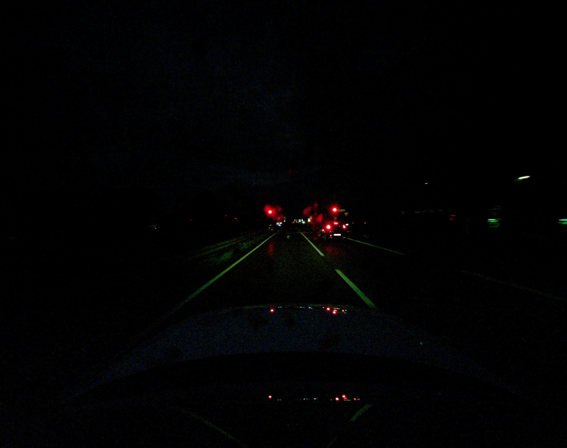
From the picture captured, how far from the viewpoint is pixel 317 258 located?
28.9 feet

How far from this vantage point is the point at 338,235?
15328 mm

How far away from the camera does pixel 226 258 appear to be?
837 cm

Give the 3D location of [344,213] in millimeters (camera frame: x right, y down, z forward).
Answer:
(9336, -1462, 34836)

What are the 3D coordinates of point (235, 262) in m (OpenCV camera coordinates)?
(-1.98, 1.50, 8.06)

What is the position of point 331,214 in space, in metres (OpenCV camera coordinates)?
(7.28, -1.41, 34.85)

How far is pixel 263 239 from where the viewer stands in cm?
1834

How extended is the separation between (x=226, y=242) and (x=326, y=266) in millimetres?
5404

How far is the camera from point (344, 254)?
31.8ft

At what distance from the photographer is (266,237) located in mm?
21198

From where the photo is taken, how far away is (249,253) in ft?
34.5

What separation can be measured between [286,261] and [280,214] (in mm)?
52182

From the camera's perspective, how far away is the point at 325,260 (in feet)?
26.9

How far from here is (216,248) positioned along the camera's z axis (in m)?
8.73
